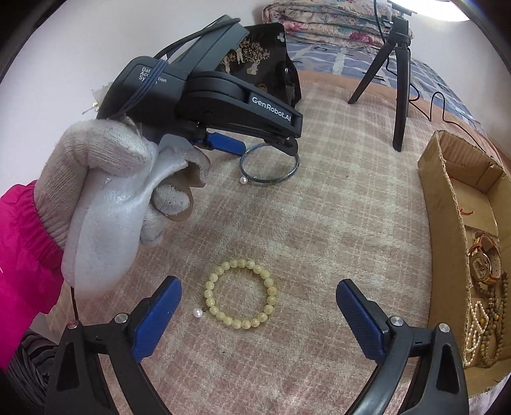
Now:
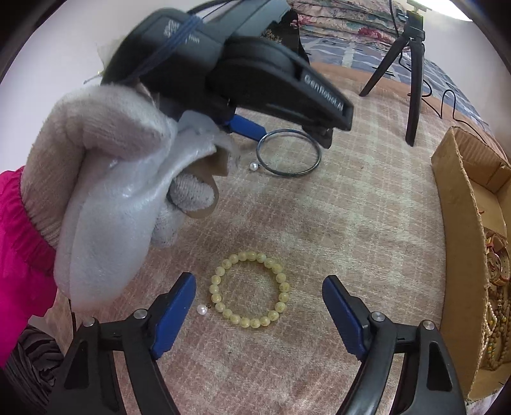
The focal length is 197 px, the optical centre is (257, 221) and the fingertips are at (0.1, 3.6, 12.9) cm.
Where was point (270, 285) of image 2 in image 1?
[259, 289]
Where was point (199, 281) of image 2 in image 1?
[194, 286]
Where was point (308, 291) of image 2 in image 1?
[295, 294]
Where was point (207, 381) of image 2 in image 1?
[204, 380]
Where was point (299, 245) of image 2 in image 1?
[285, 252]
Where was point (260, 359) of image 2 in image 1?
[251, 358]
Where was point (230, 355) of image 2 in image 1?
[224, 354]
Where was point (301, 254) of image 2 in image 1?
[287, 260]
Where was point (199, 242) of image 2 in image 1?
[194, 251]
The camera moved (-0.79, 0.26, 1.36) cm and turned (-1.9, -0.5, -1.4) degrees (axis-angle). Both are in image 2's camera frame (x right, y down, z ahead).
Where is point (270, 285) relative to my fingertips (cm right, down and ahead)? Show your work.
Same point in image 1: (259, 289)
Lens distortion: small
Without the rotation = (259, 289) rotated by (1.9, 0.5, 1.4) degrees = (259, 282)
Shift in x = 259 - 270 = -11 px
Pixels from centre = 259 - 257 = 2 px
Depth = (focal length * move right - pixels from centre * move ahead) / shift = (197 * (-0.79) - 2 * 1.36) / (-11) = (-155.63 - 2.72) / (-11) = -158.35 / (-11) = 14.4 cm
Right of the camera ~ 1.0 cm
Down from the camera ~ 4.9 cm
From the fingertips = (right, down, depth) - fingertips = (1.0, 4.9, 14.4) - (0.1, 3.6, 12.9) = (0.9, 1.3, 1.5) cm
Between the fingers? maybe
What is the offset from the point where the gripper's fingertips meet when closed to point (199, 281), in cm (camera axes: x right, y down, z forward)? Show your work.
Same point in image 1: (194, 286)
Lens distortion: small
Without the rotation = (194, 286) rotated by (1.9, 0.5, 1.4) degrees = (195, 277)
Shift in x = 195 - 199 = -4 px, too small to triangulate
Estimated depth ~ 15.3 cm
Right of the camera ~ -4.8 cm
Down from the camera ~ 4.9 cm
From the fingertips = (right, down, depth) - fingertips = (-4.8, 4.9, 15.3) - (0.1, 3.6, 12.9) = (-4.9, 1.3, 2.4) cm
Between the fingers? no
